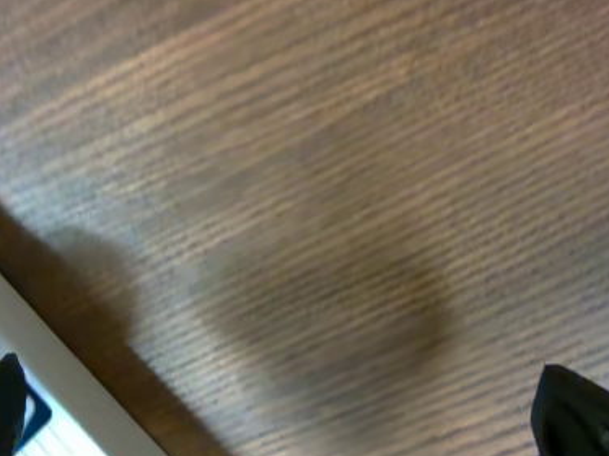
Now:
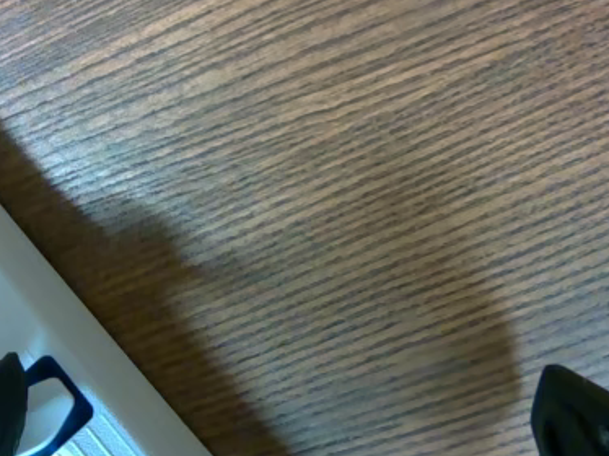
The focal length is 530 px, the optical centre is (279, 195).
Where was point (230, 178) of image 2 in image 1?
[166, 206]
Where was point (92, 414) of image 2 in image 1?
[50, 417]
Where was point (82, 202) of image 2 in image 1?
[40, 235]
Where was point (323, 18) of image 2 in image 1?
[236, 68]
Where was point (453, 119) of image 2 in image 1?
[348, 146]
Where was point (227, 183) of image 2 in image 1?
[164, 211]
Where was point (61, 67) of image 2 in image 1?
[18, 119]
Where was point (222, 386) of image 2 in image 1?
[166, 390]
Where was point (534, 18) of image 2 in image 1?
[408, 59]
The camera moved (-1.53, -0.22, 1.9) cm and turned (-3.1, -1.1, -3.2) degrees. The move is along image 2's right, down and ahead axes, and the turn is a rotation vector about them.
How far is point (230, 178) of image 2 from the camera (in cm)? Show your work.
In image 1: (166, 206)
Lens distortion: small
Without the rotation = (166, 206) rotated by (3.1, 1.1, 3.2) degrees = (177, 171)
Shift in x = 177 - 230 = -53 px
Pixels from centre = 177 - 279 = -102 px
Depth = (focal length * move right - pixels from centre * move ahead) / shift = (530 * (-1.53) - (-102) * 1.9) / (-53) = (-810.9 - (-193.8)) / (-53) = -617.1 / (-53) = 11.6 cm
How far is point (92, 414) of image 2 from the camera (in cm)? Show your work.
In image 1: (50, 417)
Lens distortion: small
Without the rotation = (50, 417) rotated by (3.1, 1.1, 3.2) degrees = (56, 370)
Shift in y = 370 - 414 = -44 px
Pixels from centre = 370 - 195 = 175 px
Depth = (focal length * move down - pixels from centre * move ahead) / shift = (530 * (-0.22) - 175 * 1.9) / (-44) = (-116.6 - 332.5) / (-44) = -449.1 / (-44) = 10.2 cm
